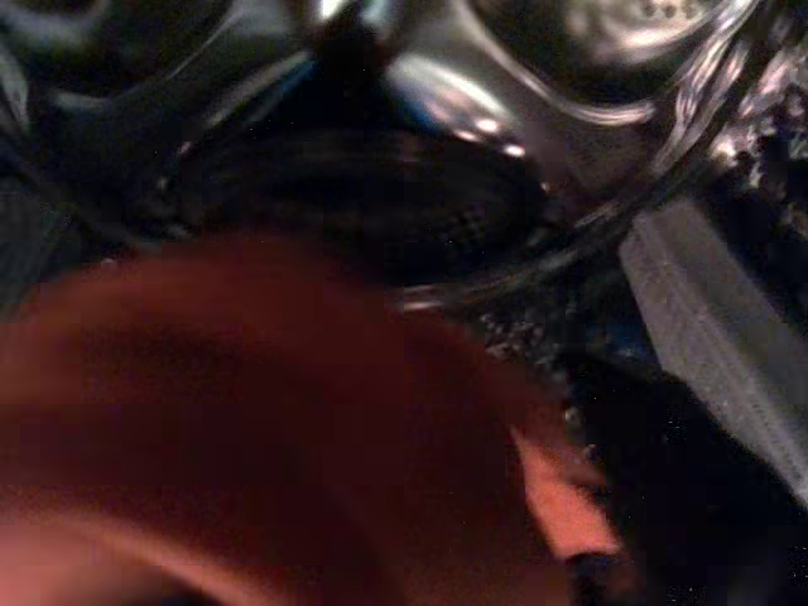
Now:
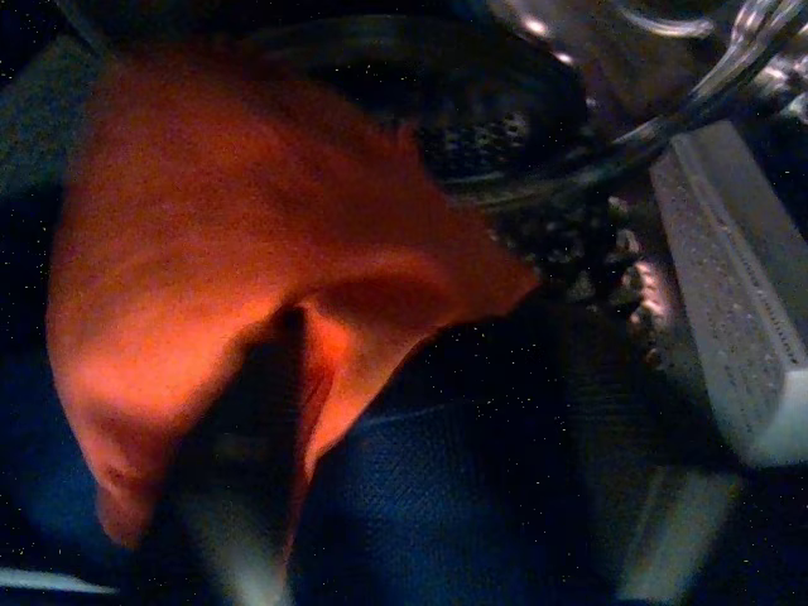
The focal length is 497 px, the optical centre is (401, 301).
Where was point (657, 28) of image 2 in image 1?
[602, 119]
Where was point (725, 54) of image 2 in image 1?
[671, 134]
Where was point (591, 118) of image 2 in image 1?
[552, 200]
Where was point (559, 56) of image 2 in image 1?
[509, 148]
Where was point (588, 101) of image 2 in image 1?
[544, 186]
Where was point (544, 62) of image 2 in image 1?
[494, 155]
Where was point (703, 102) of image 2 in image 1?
[658, 178]
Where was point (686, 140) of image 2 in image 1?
[646, 216]
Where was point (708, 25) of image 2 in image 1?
[650, 109]
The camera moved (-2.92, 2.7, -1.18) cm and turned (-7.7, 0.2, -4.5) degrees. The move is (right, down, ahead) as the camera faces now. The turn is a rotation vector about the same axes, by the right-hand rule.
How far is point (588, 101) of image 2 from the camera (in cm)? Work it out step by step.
Same point in image 1: (544, 186)
Lens distortion: small
With the camera's turn undone = (544, 186) rotated by (7.7, -0.2, 4.5) degrees = (559, 125)
Shift in x = 559 - 588 = -29 px
Pixels from centre = 559 - 401 = 158 px
Depth = (focal length * move right - pixels from centre * move ahead) / shift = (497 * (-2.92) - 158 * (-1.18)) / (-29) = (-1451.24 - (-186.44)) / (-29) = -1264.8 / (-29) = 43.6 cm
